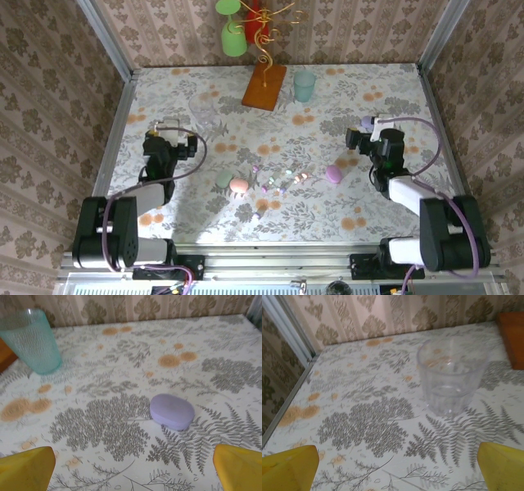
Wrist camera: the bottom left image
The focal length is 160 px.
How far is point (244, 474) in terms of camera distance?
0.070 m

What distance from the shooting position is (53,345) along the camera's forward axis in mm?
286

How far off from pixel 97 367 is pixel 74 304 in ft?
0.708

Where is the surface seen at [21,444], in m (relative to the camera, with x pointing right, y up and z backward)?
(-0.154, -0.072, -0.219)

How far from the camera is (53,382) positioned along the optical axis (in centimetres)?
29.4

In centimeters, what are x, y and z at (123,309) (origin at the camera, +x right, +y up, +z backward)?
(-2.2, 22.0, -41.6)

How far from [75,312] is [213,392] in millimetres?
391

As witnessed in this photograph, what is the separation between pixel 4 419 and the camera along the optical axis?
24.8 cm

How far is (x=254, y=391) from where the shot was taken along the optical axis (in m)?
0.247

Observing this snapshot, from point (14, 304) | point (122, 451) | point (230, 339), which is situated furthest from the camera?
point (14, 304)

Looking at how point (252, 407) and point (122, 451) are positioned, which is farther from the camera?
point (252, 407)

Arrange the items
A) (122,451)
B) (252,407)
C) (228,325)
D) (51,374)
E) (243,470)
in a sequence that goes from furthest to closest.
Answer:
(228,325)
(51,374)
(252,407)
(122,451)
(243,470)

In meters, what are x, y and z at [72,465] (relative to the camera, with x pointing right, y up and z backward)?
(-0.074, -0.090, -0.196)

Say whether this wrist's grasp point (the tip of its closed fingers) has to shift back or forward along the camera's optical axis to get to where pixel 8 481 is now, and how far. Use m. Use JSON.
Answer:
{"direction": "back", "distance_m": 0.032}

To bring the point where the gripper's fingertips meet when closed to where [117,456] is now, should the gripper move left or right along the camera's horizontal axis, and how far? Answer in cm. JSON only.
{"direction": "left", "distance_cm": 1.9}

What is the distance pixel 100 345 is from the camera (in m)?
0.365

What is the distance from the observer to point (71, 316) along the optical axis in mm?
430

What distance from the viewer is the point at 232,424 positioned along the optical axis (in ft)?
0.706

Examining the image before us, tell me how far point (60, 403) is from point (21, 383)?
108 mm

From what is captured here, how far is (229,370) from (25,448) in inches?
13.56

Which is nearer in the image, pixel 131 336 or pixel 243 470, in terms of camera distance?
pixel 243 470

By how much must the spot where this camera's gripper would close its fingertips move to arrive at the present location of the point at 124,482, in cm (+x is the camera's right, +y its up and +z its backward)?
(-1.0, -6.6, -8.6)

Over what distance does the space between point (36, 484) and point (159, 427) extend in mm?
166

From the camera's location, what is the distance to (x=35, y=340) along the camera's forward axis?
25.1 cm

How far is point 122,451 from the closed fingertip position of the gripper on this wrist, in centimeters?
11.7

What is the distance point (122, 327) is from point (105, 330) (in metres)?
0.043
